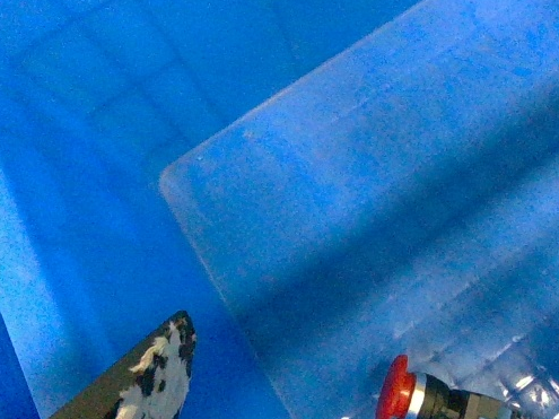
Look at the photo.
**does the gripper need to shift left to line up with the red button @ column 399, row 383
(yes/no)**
no

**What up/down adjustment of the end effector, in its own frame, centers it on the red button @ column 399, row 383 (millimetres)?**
down by 115 millimetres

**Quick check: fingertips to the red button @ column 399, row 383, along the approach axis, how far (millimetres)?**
81 millimetres

